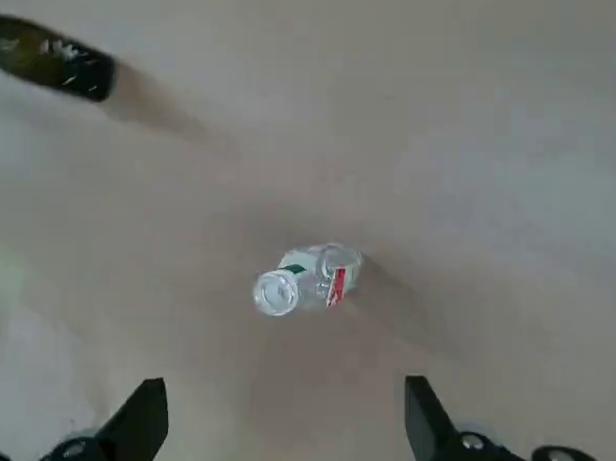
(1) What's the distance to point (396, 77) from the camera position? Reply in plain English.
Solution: From the lens, point (396, 77) is about 20.0 inches away.
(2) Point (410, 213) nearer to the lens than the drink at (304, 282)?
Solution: No.
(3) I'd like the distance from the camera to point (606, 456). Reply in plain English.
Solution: The distance between the lens and point (606, 456) is 17.1 inches.
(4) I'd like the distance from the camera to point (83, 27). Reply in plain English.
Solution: In this image, the depth of point (83, 27) is roughly 27.9 inches.
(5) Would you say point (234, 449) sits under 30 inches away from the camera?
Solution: Yes.
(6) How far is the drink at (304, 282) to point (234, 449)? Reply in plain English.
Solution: The drink at (304, 282) and point (234, 449) are 15.1 inches apart.
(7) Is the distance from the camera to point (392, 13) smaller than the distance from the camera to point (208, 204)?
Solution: Yes.
